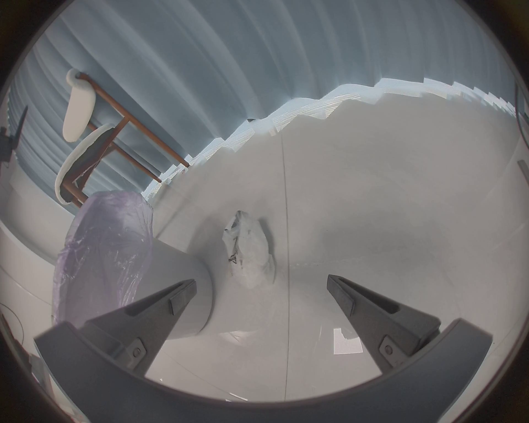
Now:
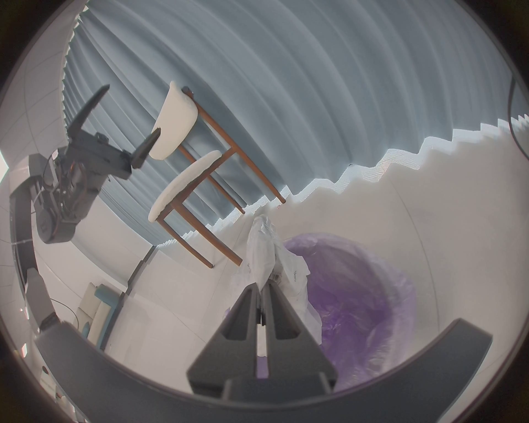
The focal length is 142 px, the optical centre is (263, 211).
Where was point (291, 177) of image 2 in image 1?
[186, 139]
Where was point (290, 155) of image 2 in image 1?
[181, 115]
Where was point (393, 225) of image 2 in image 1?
[261, 179]
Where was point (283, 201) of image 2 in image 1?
[187, 166]
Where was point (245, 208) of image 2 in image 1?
[160, 177]
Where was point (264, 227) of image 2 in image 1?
moved
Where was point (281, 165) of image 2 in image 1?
[172, 127]
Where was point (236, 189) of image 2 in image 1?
[146, 158]
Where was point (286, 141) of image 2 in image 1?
[175, 102]
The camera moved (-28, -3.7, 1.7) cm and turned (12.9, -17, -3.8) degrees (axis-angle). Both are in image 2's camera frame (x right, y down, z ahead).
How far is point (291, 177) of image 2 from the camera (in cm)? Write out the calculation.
Match in image 1: (186, 139)
Lens distortion: too large to triangulate
Depth by eye ≈ 66.5 cm
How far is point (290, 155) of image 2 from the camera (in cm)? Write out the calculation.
Match in image 1: (181, 115)
Lens distortion: too large to triangulate
Depth by eye ≈ 62.2 cm
